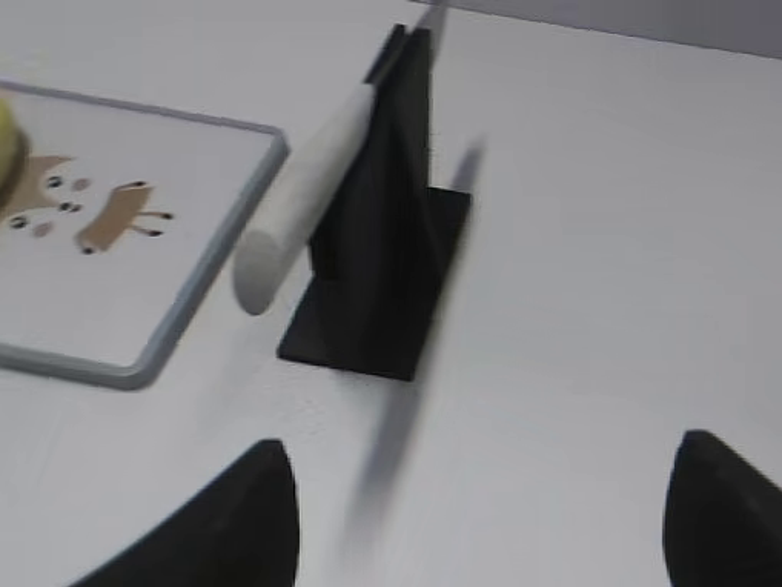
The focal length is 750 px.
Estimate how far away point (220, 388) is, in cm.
40.8
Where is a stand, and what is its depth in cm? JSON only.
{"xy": [377, 248], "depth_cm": 40.0}
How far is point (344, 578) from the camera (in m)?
0.350
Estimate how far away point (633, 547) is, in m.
0.368
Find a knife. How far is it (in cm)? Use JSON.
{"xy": [300, 191], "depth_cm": 29.6}
